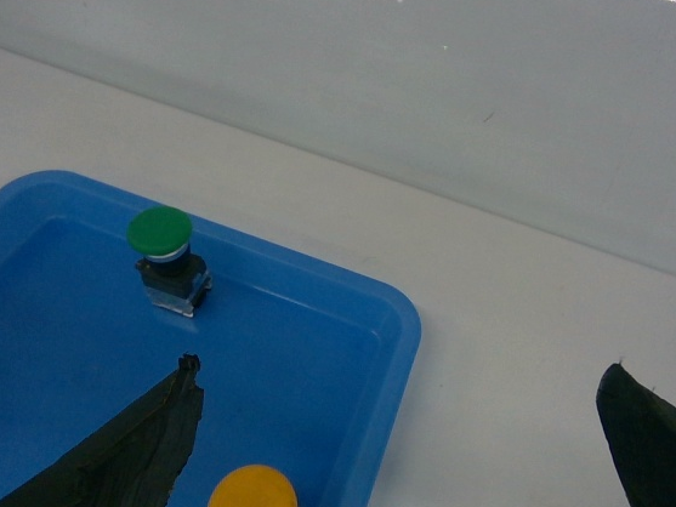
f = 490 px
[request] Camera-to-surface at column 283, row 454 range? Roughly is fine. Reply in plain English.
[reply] About 12 in.
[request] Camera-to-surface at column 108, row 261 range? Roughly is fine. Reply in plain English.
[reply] About 15 in.
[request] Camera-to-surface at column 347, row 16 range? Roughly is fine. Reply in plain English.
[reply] About 17 in.
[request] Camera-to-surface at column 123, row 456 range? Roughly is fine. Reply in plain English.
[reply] About 3 in.
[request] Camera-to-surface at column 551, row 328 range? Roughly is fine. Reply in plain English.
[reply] About 15 in.
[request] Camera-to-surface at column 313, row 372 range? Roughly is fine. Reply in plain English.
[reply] About 13 in.
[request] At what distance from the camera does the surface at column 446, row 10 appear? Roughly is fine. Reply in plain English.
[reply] 16 in from the camera.
